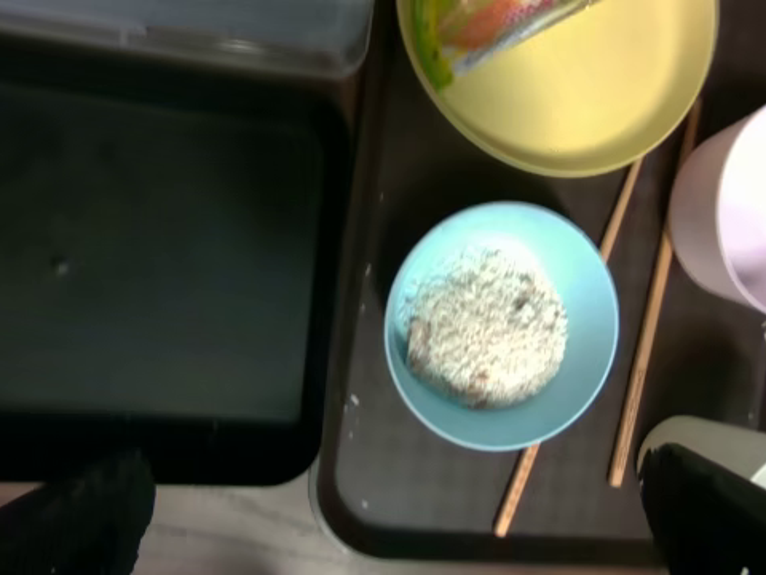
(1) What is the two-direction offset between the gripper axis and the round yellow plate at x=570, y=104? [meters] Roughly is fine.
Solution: You'd move 0.10 m right and 0.04 m up.
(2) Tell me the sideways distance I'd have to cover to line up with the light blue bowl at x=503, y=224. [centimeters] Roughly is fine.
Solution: From here, 6 cm right.
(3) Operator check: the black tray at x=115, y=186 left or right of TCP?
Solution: Left, judging by the image.
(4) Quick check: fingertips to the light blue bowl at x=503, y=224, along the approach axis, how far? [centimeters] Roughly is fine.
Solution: Estimated 18 cm.
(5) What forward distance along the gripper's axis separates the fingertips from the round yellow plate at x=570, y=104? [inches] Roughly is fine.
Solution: It's 9 in.
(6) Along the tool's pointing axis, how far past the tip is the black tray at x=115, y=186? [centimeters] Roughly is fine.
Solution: Approximately 18 cm.
